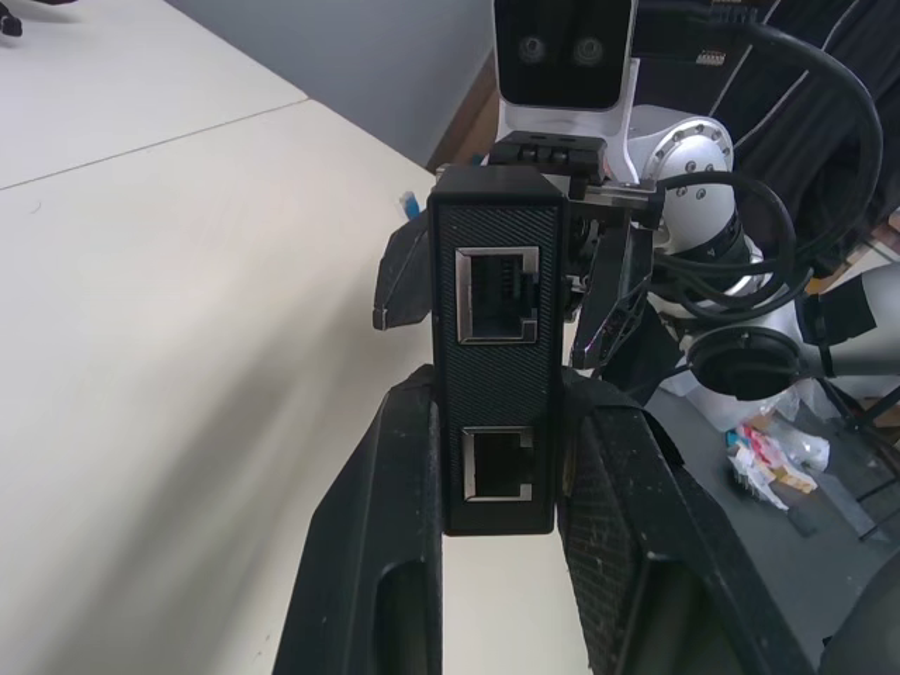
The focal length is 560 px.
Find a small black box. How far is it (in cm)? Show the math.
Pixel: (498, 218)
Endpoints: (435, 350), (561, 350)
Size in the image = 561 - 435 = 126 px
Real size ≈ 2.0 cm
Depth = focal length * real size / size in the image = 560 * 2.0 / 126 = 8.9 cm
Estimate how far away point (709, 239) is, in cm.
29.8
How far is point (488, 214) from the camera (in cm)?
8.3
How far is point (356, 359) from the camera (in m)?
0.332
